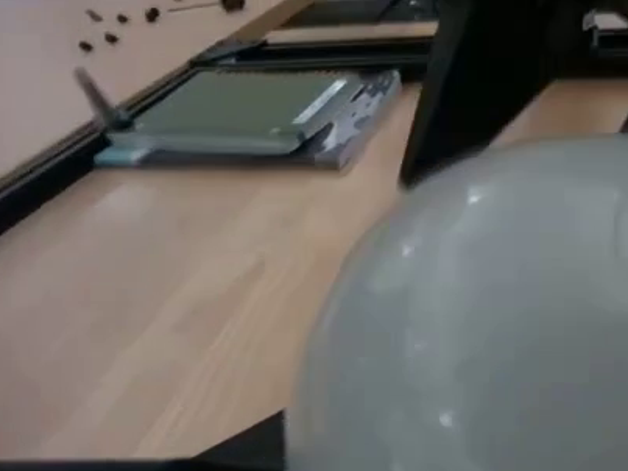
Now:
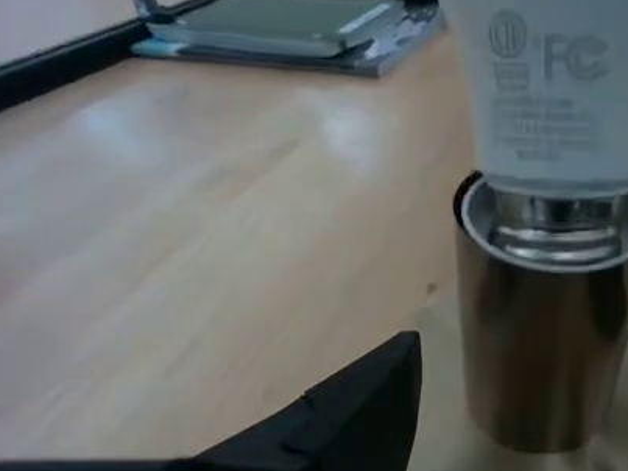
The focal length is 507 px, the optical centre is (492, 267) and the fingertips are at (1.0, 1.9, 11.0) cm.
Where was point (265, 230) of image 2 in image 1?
[243, 376]
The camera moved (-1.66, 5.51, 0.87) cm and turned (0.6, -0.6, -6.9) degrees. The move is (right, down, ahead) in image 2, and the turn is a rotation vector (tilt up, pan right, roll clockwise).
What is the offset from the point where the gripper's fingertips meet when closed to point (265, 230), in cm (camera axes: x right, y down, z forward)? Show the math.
Same point in image 1: (243, 376)
Lens distortion: small
Corrected for the turn = (243, 376) rotated by (-0.6, 0.6, 6.9) degrees = (238, 351)
Shift in y = 351 − 230 = 121 px
Pixels from centre = 351 − 267 = 84 px
Depth = (focal length × move down − pixels from centre × move ahead) ÷ shift = (507 × 5.51 − 84 × 0.87) ÷ 121 = (2793.57 − 73.08) ÷ 121 = 2720.49 ÷ 121 = 22.5 cm
Right of the camera = (x − centre x) × depth ÷ focal length = (265 − 492) × 22.5 ÷ 507 = -10.1 cm
Down from the camera = (y − centre y) × depth ÷ focal length = (230 − 267) × 22.5 ÷ 507 = -1.6 cm
Offset = (right, down, depth) − fingertips = (-10.1, -1.6, 22.5) − (1.0, 1.9, 11.0) = (-11.1, -3.5, 11.5) cm
If I closed now, would that point be between the fingertips? no
